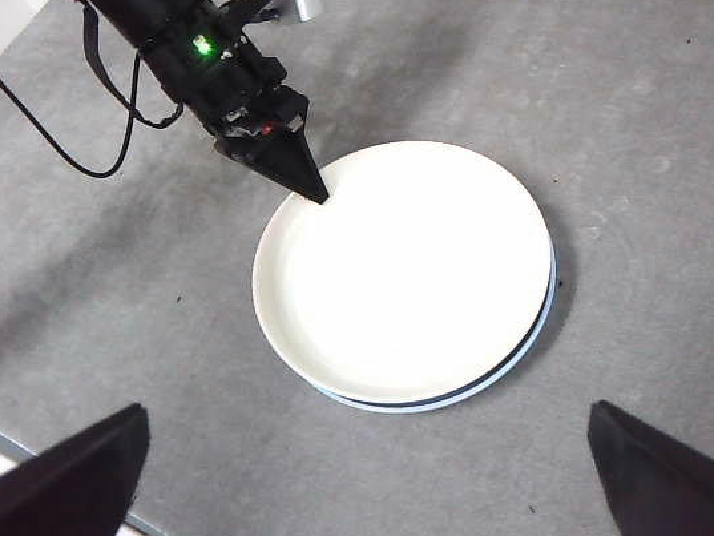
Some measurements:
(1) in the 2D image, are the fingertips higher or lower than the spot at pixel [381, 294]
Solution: In the 2D image, the fingertips appear lower than the spot at pixel [381, 294].
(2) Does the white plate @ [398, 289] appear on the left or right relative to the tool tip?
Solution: For the white plate @ [398, 289], it's right.
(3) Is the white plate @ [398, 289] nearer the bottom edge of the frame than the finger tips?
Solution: No.
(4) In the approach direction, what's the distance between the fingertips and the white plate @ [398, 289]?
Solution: It's 29.7 cm.
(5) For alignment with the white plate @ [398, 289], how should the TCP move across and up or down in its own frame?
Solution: Go 2.1 cm right and 9.3 cm down.
